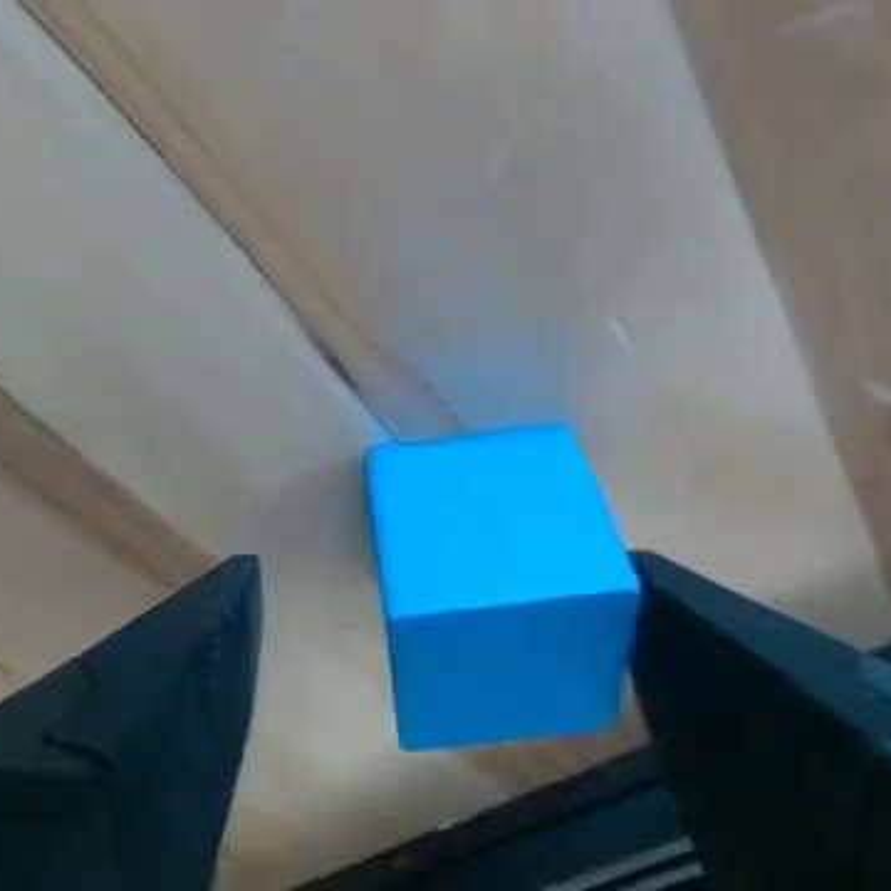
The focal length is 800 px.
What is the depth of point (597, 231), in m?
0.097
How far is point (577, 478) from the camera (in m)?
0.104
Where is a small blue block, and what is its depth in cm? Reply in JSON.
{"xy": [511, 582], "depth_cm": 9.2}
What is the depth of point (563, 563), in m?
0.093
